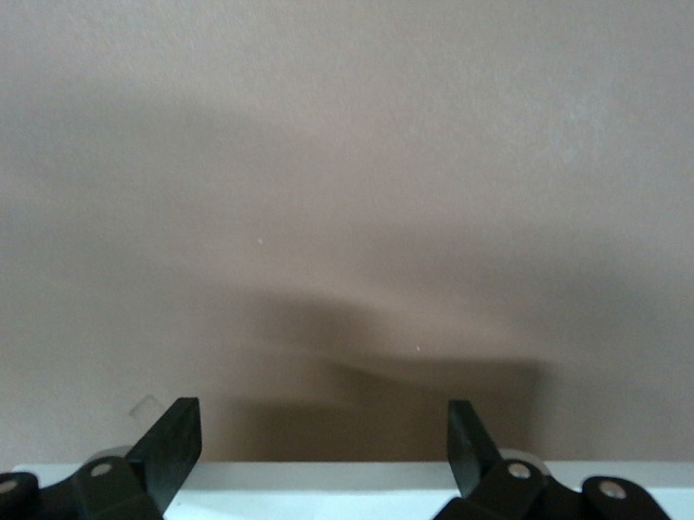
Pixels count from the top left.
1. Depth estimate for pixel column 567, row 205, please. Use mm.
193 millimetres
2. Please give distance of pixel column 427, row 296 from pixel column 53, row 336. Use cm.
19.6 centimetres
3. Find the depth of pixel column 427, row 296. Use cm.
20.8 centimetres
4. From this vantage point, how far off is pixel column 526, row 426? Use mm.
231 millimetres
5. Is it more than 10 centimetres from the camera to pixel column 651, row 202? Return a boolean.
true
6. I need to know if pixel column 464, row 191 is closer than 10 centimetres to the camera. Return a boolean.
false
